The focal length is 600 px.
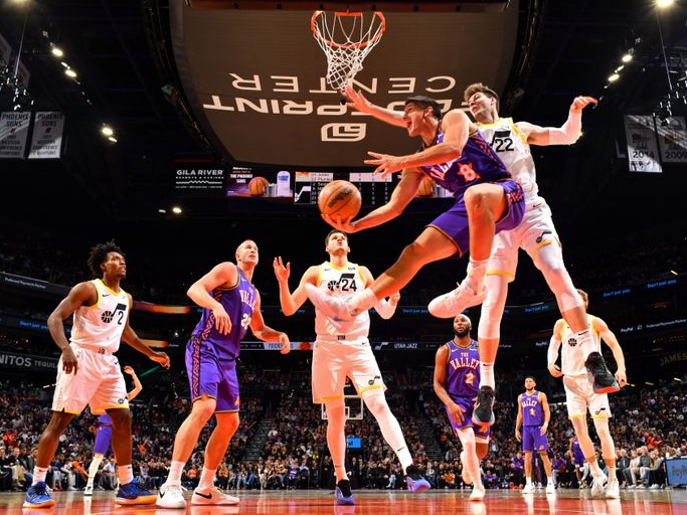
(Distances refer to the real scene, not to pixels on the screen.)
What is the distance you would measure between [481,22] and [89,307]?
836 cm

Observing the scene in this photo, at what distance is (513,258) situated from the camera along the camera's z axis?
504cm

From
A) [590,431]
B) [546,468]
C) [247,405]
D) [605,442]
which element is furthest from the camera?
[247,405]

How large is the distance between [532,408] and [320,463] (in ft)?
44.2

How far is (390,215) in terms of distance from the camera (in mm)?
4704

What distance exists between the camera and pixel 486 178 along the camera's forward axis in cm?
435

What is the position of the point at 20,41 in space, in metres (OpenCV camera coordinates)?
(-10.10, -6.76, 18.96)

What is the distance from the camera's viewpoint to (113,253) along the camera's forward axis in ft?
21.2

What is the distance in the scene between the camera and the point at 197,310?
116 ft

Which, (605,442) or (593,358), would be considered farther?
(605,442)

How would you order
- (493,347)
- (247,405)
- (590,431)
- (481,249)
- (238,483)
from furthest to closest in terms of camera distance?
(247,405), (590,431), (238,483), (493,347), (481,249)

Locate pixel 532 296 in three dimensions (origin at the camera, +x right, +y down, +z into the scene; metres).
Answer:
(10.98, 2.25, 34.33)

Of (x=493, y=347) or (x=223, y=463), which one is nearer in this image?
(x=493, y=347)

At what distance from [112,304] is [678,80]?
18920mm

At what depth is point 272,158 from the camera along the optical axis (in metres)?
14.4

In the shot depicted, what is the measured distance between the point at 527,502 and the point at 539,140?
145 inches

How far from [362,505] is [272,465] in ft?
59.3

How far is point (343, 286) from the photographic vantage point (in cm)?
643

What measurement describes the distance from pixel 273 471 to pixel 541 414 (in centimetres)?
1338

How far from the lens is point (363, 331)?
20.3ft

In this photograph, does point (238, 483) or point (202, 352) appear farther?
point (238, 483)

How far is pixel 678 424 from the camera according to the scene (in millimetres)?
22742

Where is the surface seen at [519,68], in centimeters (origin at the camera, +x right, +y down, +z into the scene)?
(346, -370, 1160)
